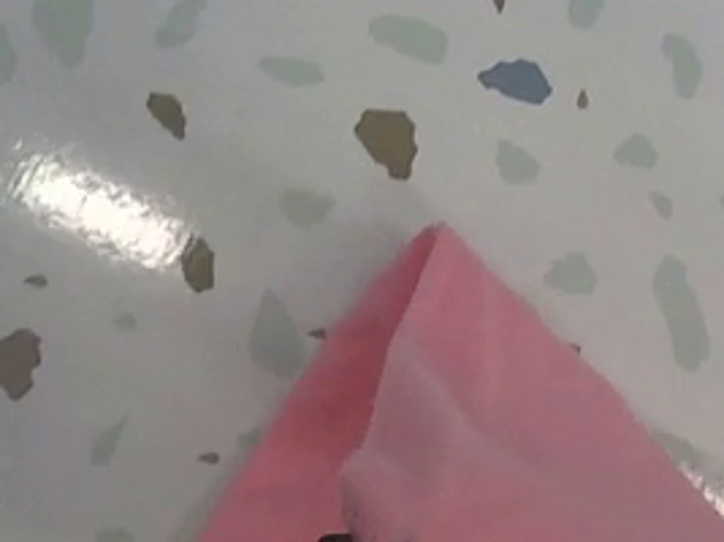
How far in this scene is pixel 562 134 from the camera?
287 mm

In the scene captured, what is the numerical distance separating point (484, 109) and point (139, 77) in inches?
3.47

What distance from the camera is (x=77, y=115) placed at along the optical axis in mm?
269

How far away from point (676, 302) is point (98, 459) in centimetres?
15.9

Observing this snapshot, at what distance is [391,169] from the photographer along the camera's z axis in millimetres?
279

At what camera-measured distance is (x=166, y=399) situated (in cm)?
26.7

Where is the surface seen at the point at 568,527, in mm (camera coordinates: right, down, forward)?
(54, 66, 267)

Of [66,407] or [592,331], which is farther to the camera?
[592,331]

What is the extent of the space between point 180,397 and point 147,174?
5.6 centimetres

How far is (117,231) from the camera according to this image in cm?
26.8

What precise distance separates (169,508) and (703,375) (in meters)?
0.15

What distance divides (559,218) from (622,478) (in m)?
0.07

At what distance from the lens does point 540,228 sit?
0.28m

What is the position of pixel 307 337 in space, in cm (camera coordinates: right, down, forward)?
(-1.4, 1.7, 27.3)

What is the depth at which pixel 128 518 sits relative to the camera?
263 millimetres

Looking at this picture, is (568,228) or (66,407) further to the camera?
(568,228)

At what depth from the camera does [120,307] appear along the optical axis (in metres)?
0.27

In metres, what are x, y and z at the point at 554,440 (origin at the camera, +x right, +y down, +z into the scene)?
(0.051, 0.045, 0.273)

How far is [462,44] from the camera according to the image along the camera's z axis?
28.4cm

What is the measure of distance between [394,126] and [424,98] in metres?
0.01
